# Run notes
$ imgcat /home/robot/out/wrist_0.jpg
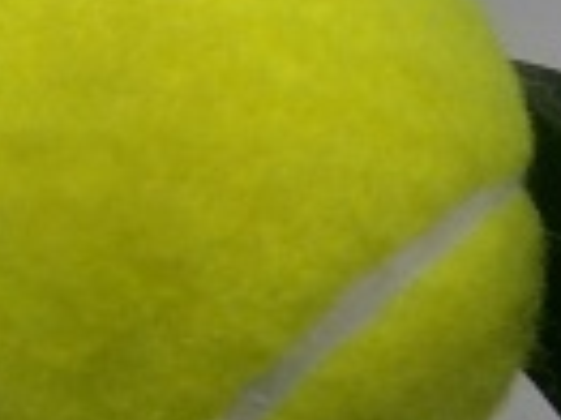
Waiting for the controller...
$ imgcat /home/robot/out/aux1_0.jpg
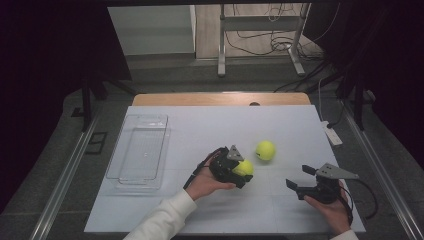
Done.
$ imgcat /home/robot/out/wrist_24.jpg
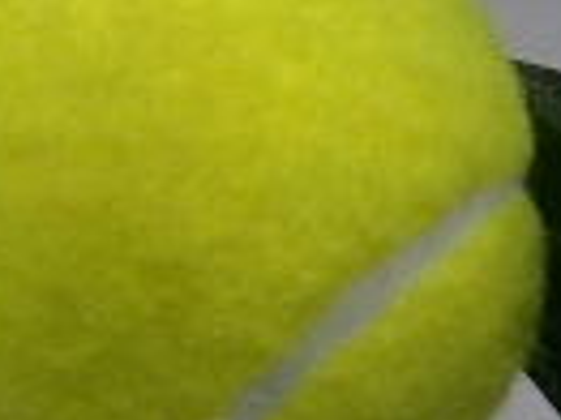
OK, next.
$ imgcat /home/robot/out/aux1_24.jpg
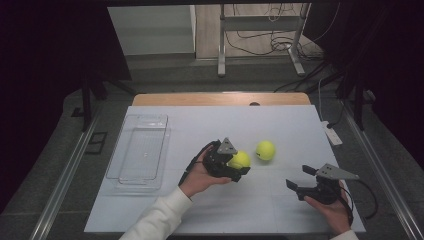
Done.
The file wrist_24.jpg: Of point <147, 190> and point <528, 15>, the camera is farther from point <528, 15>.
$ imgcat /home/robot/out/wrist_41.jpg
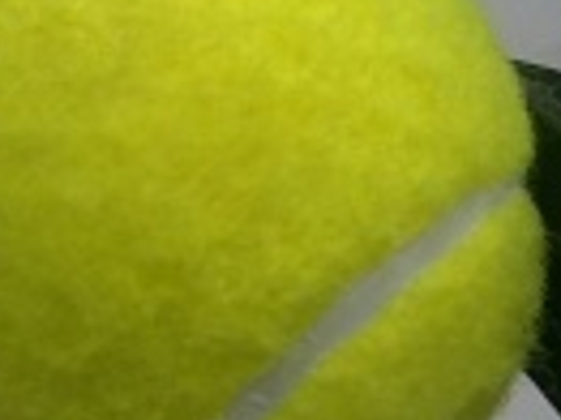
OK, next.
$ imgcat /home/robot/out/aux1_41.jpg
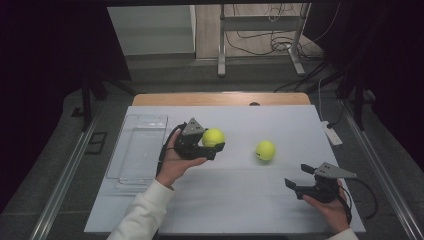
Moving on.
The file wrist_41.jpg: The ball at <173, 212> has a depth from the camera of seven centimetres.
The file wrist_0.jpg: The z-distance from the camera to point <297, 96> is seven centimetres.
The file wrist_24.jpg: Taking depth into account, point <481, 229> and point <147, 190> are three centimetres apart.
